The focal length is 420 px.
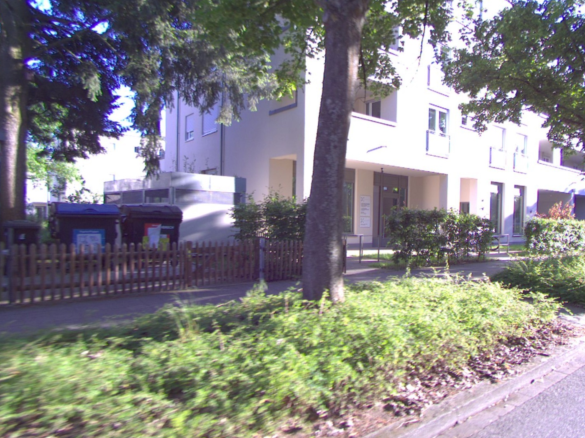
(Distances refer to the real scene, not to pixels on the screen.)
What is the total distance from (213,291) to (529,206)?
23.9 meters

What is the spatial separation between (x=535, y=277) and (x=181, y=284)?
24.7 feet

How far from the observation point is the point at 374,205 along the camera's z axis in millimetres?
23588

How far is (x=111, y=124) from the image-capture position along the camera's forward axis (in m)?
17.8

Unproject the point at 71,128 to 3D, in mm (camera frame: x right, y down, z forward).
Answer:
(-7902, -3132, 15498)

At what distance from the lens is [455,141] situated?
20.0 metres

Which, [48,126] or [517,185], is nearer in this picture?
[48,126]

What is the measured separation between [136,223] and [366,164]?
11357 millimetres

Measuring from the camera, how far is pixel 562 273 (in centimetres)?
817

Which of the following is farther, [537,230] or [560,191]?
[560,191]

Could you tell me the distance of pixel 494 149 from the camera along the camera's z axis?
22.3m

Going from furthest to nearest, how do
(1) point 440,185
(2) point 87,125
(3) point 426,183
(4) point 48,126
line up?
(3) point 426,183, (1) point 440,185, (4) point 48,126, (2) point 87,125

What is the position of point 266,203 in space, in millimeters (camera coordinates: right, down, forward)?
(-564, -315, 9160)

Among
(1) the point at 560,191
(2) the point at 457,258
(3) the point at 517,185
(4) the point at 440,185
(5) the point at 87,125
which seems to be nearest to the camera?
(2) the point at 457,258

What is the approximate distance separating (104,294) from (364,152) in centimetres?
1171

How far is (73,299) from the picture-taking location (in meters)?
6.37

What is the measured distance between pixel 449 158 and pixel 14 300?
1833cm

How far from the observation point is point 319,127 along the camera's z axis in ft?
15.2

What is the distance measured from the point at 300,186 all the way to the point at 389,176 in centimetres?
770

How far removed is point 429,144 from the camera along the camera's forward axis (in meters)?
18.7

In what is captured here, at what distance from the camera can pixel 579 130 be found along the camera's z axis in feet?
32.1

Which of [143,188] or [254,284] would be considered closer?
[254,284]

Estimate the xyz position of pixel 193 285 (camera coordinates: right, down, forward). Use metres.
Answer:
(-1.80, 1.18, 7.70)
